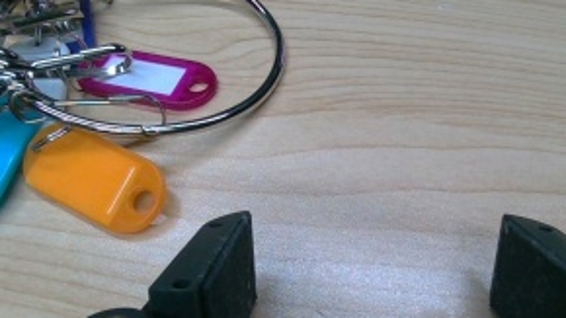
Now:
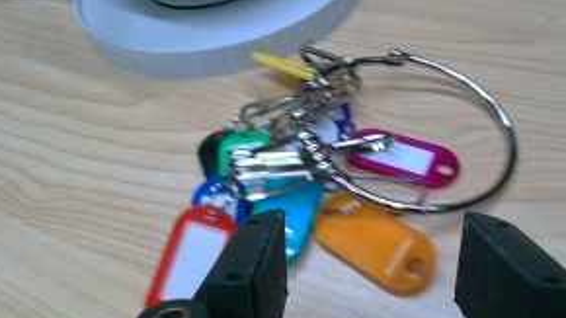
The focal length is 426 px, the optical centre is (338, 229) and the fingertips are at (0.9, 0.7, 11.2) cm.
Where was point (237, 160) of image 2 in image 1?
out of view
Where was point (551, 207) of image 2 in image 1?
[317, 117]
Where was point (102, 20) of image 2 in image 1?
out of view
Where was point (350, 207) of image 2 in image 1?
[64, 140]
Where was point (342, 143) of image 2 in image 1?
[49, 61]
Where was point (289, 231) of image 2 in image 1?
out of view
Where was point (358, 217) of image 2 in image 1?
[74, 150]
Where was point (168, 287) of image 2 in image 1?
out of view
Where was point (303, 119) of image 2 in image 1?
out of view
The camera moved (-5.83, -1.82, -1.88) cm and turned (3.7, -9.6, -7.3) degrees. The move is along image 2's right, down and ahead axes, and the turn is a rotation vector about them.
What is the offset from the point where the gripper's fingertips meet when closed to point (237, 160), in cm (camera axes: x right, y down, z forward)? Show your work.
In image 1: out of view, so can't triangulate
Depth by eye ≈ 15.9 cm
Right of the camera = (x - centre x) × depth / focal length = (237 - 338) × 15.9 / 426 = -3.8 cm
Down from the camera = (y - centre y) × depth / focal length = (160 - 229) × 15.9 / 426 = -2.6 cm
Offset = (right, down, depth) - fingertips = (-3.8, -2.6, 15.9) - (0.9, 0.7, 11.2) = (-4.7, -3.3, 4.7) cm
Is that point where the fingertips would close? no
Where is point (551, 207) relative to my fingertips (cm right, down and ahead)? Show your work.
In image 1: (317, 117)
Lens distortion: small
With the camera's turn undone = (317, 117) rotated by (-3.7, 9.6, 7.3) degrees = (401, 148)
Disparity in x = 401 - 551 = -150 px
Pixels from centre = 401 - 338 = 63 px
Depth = (focal length × move right - pixels from centre × move ahead) / disparity = (426 × (-5.83) - 63 × (-1.88)) / (-150) = (-2483.58 - (-118.44)) / (-150) = -2365.14 / (-150) = 15.8 cm
Right of the camera = (x - centre x) × depth / focal length = (551 - 338) × 15.8 / 426 = 7.9 cm
Down from the camera = (y - centre y) × depth / focal length = (207 - 229) × 15.8 / 426 = -0.8 cm
Offset = (right, down, depth) - fingertips = (7.9, -0.8, 15.8) - (0.9, 0.7, 11.2) = (7.0, -1.5, 4.6) cm
Is that point where the fingertips would close? no
